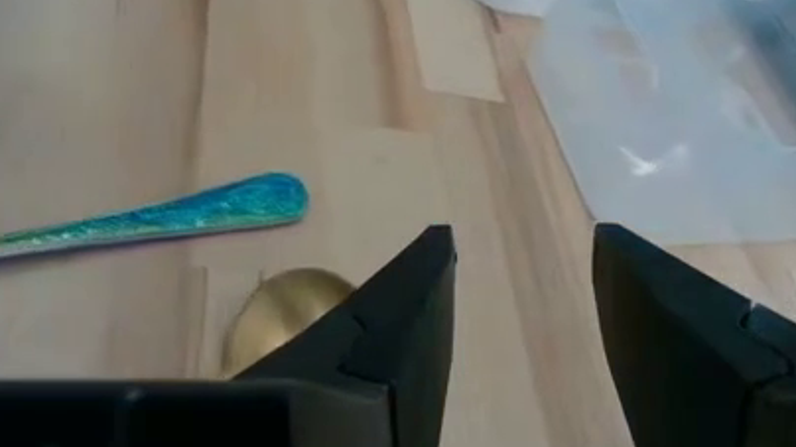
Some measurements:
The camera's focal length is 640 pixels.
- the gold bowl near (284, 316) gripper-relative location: Left 6.4 cm, down 5.5 cm, forward 5.6 cm.
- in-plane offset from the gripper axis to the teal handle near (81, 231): Left 12.3 cm, down 3.3 cm.
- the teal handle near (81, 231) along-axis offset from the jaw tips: 6.4 cm.
